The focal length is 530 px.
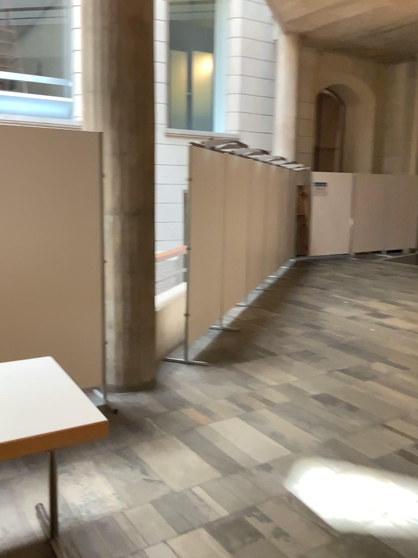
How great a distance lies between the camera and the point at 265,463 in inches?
122

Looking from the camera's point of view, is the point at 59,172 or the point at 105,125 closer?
the point at 59,172

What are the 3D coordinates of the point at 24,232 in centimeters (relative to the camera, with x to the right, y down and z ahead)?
(-119, -30, 345)

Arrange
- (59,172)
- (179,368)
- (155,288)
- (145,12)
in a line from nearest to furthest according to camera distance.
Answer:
(59,172)
(145,12)
(155,288)
(179,368)

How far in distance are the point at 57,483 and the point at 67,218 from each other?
1.68 m

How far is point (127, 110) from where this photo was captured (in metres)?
3.79

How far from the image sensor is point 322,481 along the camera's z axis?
115 inches

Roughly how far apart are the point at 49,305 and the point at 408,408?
105 inches

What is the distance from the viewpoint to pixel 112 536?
7.99ft

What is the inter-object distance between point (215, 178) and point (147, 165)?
1068 mm

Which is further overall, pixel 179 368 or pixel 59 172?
pixel 179 368

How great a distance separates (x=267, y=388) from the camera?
428 centimetres

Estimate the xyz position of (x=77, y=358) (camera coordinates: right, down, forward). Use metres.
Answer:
(-0.93, 0.56, 3.79)

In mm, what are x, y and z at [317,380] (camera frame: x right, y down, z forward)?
(902, 844, 4431)

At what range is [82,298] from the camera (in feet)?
12.3

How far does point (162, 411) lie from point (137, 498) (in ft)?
3.53

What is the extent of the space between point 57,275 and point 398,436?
2488 mm

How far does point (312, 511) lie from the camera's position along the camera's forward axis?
2.64 m

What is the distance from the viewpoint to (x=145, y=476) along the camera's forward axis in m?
2.94

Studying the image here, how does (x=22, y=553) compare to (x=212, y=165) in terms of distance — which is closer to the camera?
(x=22, y=553)

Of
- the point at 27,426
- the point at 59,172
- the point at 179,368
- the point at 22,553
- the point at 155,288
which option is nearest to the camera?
the point at 27,426

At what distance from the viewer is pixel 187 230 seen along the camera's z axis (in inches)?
182

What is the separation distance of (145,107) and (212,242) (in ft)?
5.07
